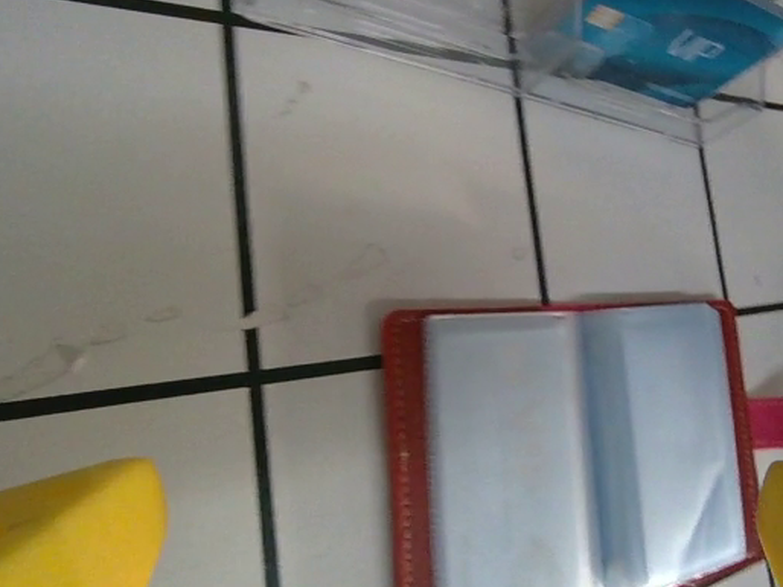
What's the approach-axis offset to the blue card located at (683, 31) from the fingertips? Report lengths in cm.
=> 15.9
Is the tool tip left of the blue card located at (683, 31)? (Y/N)
=> Y
From the hand camera, give the blue card located at (683, 31)'s vertical offset from the gripper centerline. Report lengths in cm.
=> up by 5.4
